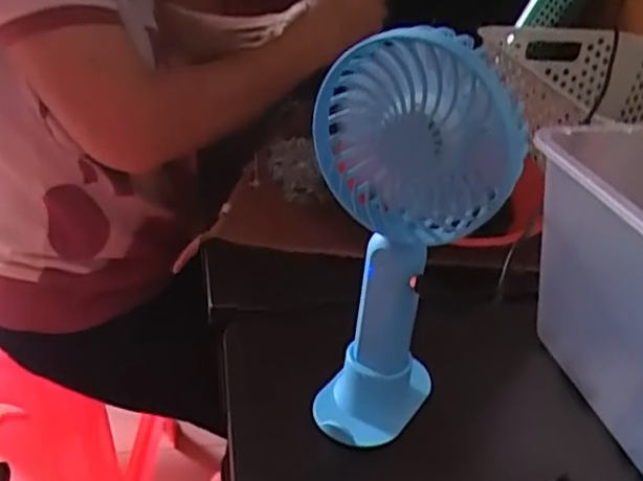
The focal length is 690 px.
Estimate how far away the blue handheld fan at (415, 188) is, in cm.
36.2
